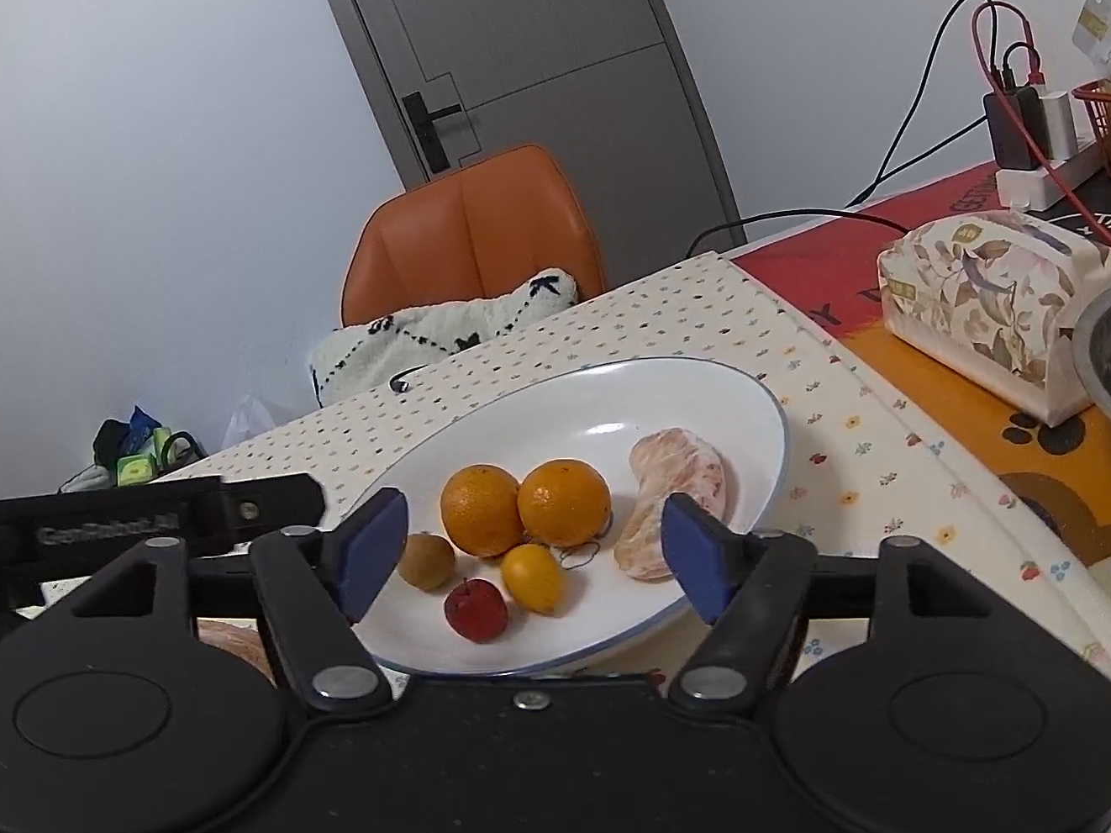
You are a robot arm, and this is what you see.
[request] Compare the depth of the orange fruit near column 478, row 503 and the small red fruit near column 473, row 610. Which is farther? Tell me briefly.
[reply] The orange fruit, I'd say.
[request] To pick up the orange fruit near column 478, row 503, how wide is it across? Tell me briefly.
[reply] Looks like 1.4 inches.
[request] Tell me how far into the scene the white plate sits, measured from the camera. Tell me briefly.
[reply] Roughly 13.1 inches from the viewpoint.
